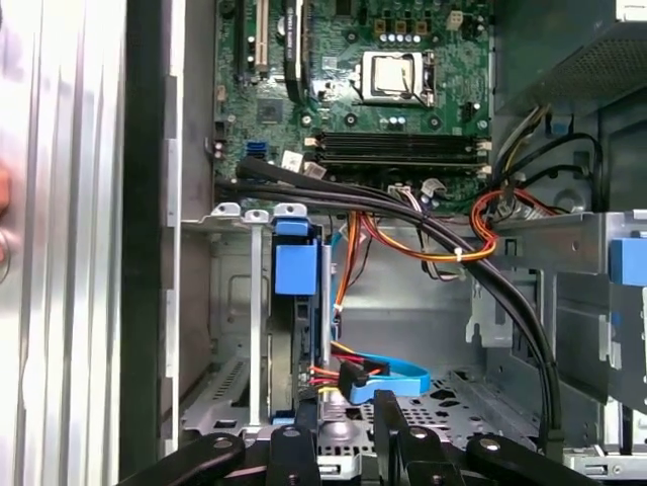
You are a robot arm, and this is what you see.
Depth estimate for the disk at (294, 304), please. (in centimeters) 21.7 cm from the camera.
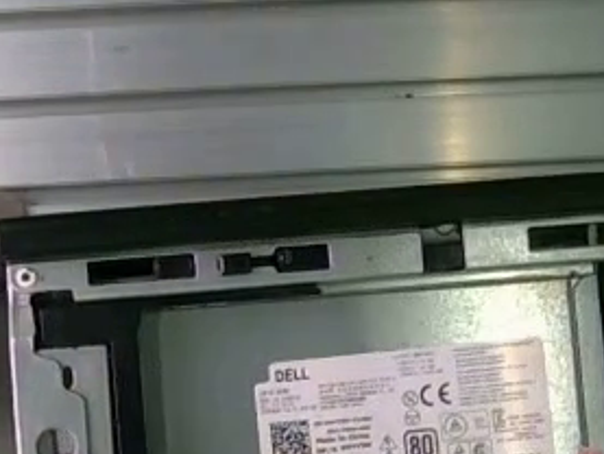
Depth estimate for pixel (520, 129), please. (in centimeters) 41.6 cm from the camera.
